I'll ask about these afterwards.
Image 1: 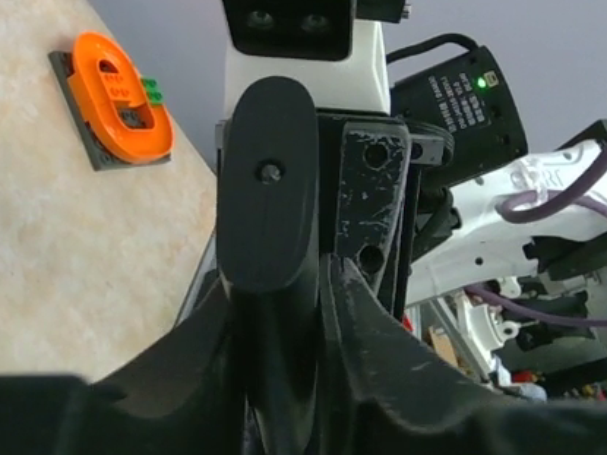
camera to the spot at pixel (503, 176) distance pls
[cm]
41 centimeters
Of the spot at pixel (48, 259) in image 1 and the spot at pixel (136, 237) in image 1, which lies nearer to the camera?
the spot at pixel (48, 259) in image 1
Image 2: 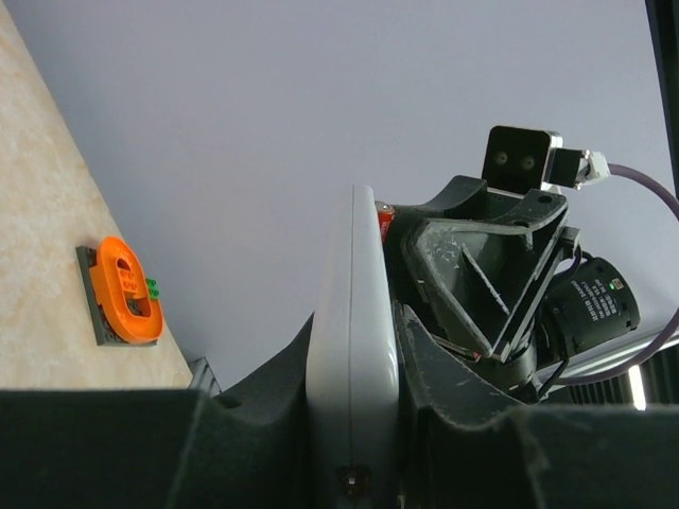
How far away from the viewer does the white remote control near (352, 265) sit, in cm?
12 centimeters
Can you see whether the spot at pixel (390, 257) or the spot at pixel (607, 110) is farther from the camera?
the spot at pixel (607, 110)
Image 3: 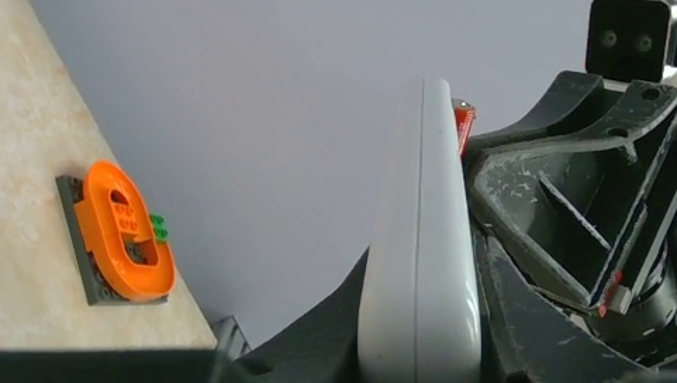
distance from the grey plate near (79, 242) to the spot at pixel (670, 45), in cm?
53 centimeters
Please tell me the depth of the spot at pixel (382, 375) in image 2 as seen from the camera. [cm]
9 centimeters
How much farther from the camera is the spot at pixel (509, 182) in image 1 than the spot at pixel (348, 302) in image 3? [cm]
31 centimeters
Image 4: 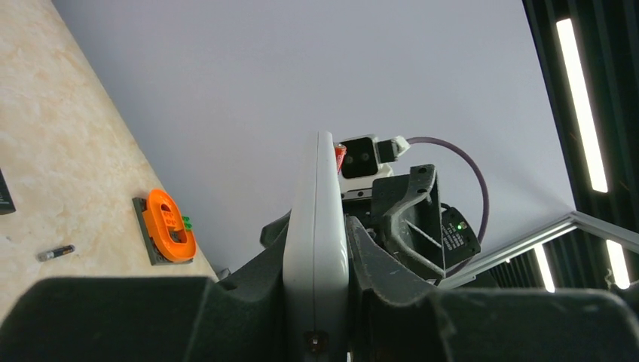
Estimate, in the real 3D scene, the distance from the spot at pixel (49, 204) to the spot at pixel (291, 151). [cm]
48 centimeters
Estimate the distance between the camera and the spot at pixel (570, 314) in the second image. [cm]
29 centimeters
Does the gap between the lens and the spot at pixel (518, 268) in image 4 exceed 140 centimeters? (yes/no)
yes
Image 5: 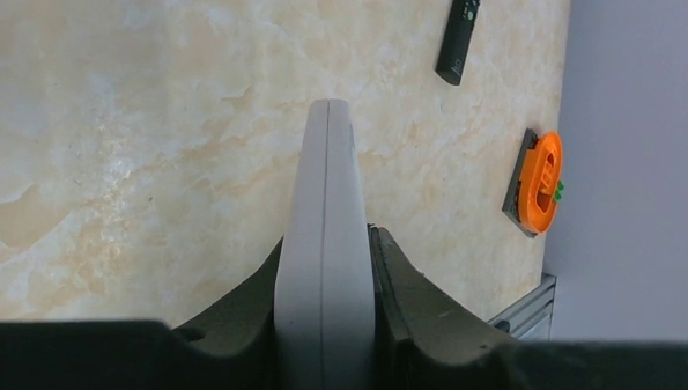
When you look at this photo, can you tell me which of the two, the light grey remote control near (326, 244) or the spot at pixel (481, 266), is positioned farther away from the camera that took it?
the spot at pixel (481, 266)
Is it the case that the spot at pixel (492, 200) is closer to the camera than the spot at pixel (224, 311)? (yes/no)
no
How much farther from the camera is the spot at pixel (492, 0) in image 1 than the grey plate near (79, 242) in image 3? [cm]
11 centimeters
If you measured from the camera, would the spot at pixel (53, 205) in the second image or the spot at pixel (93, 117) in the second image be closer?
the spot at pixel (53, 205) in the second image
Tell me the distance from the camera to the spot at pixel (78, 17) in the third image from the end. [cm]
77 centimeters
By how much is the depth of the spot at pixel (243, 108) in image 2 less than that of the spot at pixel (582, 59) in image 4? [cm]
121 centimeters
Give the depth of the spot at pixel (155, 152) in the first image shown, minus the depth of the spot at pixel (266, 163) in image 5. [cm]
31 centimeters
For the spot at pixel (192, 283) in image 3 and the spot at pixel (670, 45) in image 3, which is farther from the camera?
the spot at pixel (192, 283) in image 3
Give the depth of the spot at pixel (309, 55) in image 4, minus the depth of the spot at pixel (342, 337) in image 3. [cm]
66 centimeters
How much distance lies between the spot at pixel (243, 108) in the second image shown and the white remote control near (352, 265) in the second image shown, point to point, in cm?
69 centimeters
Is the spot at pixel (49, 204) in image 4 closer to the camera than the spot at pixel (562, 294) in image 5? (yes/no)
yes
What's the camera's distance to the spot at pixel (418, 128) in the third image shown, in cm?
15 centimeters
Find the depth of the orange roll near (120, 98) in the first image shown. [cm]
65 centimeters
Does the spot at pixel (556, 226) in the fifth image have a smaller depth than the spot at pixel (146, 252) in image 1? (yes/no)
no
